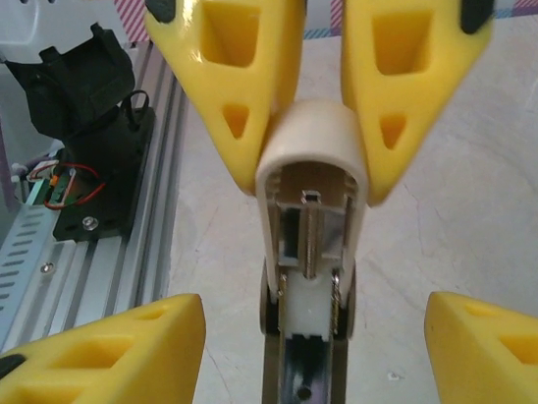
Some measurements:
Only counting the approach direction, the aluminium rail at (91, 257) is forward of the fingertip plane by 0.206 m.
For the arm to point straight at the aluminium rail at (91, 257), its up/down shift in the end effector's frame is 0.151 m down.
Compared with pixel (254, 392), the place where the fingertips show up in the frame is higher.
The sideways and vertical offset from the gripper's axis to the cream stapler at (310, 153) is 0.001 m left and 0.045 m up.
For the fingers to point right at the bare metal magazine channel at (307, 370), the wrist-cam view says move down.
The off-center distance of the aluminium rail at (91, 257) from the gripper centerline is 0.197 m left.
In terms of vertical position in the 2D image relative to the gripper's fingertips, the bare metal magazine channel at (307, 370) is further down.
